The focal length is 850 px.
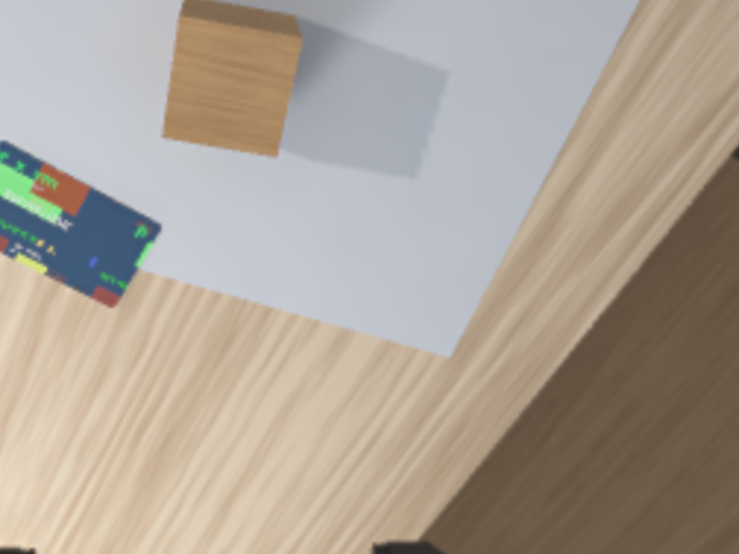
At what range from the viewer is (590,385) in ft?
4.60

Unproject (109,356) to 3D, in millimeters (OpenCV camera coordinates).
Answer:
(-138, 42, 437)

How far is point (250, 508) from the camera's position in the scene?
1.626 feet

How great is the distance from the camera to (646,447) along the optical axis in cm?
147.2

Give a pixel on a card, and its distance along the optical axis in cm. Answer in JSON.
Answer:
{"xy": [60, 224], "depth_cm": 39.8}

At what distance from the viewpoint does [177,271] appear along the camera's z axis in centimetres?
41.9

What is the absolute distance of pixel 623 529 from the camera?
1.55 metres

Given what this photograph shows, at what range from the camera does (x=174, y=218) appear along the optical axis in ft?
1.33

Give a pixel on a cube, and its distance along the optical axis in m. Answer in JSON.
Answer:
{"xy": [230, 77], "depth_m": 0.334}

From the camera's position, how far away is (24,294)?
1.358 feet

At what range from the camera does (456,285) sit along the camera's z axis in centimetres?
44.5
